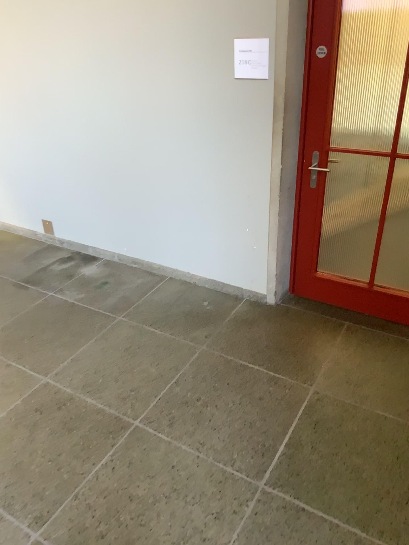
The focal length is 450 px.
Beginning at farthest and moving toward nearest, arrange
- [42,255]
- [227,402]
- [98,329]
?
1. [42,255]
2. [98,329]
3. [227,402]

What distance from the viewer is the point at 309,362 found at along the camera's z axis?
272cm

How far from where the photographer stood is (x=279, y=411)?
241 cm

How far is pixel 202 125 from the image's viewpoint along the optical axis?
2916mm

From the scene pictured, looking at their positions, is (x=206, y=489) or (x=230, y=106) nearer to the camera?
(x=206, y=489)

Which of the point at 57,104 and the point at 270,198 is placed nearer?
the point at 270,198

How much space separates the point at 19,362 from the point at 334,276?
2.14 meters

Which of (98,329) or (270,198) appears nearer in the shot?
(270,198)

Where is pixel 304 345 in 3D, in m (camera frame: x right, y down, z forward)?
(0.64, 0.49, 2.86)

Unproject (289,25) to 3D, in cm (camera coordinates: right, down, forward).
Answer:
(45, -126, 236)

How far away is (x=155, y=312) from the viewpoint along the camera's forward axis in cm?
323

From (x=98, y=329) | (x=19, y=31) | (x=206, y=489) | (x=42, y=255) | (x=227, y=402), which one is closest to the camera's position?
(x=206, y=489)

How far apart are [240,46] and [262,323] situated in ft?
5.63

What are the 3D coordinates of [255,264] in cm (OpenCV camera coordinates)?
(37, -2, 319)

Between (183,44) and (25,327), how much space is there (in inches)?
84.0

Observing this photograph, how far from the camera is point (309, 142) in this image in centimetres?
277

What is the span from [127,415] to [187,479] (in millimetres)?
511

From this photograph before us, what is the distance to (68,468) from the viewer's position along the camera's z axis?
85.6 inches

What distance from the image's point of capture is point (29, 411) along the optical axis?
2.50m

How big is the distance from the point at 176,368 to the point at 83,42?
2280 millimetres

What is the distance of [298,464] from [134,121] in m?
2.41

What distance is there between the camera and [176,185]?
3258 millimetres

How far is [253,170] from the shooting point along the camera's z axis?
9.37 feet
